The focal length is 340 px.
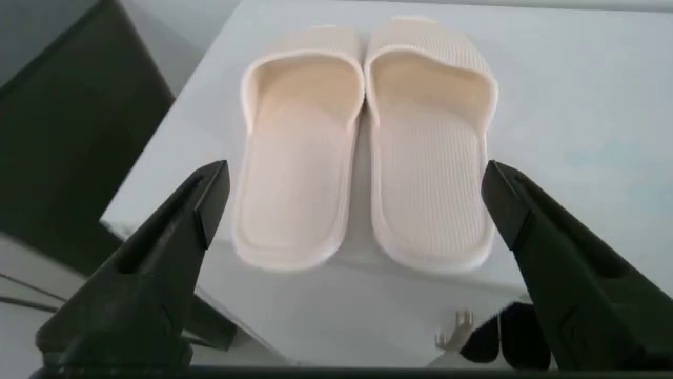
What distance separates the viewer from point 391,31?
0.297 metres

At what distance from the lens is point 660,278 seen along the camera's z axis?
0.208 metres

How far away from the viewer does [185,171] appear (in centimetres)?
29.7

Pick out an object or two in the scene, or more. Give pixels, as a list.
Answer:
- cream slippers [422, 158]

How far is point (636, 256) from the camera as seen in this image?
8.59 inches
